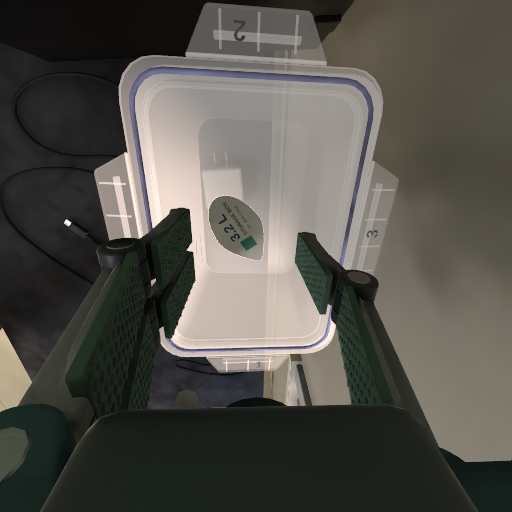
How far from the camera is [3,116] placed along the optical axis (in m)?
0.269

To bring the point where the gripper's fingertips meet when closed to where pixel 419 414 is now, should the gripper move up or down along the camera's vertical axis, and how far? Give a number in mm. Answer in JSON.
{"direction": "down", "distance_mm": 43}

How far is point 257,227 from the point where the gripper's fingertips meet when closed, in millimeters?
31

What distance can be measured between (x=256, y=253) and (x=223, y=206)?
46 millimetres

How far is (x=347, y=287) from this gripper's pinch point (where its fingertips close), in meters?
0.077

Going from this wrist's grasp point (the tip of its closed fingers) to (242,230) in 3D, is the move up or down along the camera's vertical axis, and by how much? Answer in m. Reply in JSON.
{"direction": "up", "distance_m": 0.022}

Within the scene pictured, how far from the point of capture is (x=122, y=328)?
81 mm

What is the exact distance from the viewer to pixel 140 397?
0.313 feet

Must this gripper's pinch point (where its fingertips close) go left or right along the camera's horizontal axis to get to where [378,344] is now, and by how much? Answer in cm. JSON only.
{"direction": "right", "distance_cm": 5.0}

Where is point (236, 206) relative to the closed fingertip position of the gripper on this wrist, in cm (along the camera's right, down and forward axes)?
(-0.7, -3.9, 0.8)

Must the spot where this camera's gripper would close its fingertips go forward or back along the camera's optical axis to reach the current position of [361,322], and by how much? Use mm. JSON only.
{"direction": "back", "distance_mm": 78}

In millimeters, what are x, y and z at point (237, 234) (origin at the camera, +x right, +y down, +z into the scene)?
(-14, -17, 193)

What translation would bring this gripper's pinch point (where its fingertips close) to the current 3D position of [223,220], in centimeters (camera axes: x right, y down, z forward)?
(-1.7, -2.9, 1.2)

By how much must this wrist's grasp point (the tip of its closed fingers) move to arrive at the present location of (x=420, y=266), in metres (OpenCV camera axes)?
(0.141, 0.006, 0.025)

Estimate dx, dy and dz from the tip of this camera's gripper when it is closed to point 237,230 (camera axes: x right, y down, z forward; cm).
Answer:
(-0.7, -2.2, 1.6)

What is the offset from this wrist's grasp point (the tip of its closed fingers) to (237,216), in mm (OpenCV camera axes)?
(-6, -32, 12)

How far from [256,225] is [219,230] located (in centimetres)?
2.9

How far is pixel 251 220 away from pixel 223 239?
0.027 m

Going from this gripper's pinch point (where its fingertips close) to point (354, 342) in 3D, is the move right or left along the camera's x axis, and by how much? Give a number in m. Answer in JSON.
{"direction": "right", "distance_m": 0.046}

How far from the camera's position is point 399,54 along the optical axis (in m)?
0.225
